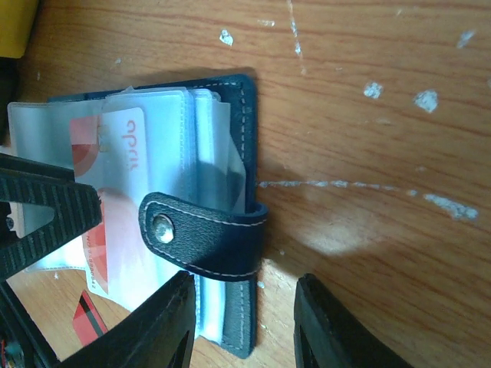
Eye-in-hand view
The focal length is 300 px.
If the hand sits mid-frame, which side of it, left or right, has less room to spare because of the yellow bin at (x=18, y=13)?
Answer:
left
Suppose a robot must pull the yellow bin at (x=18, y=13), not push it, so it ends up further off-centre in the image. Which side of the yellow bin at (x=18, y=13) should the gripper hold, left or right?
Answer:
left
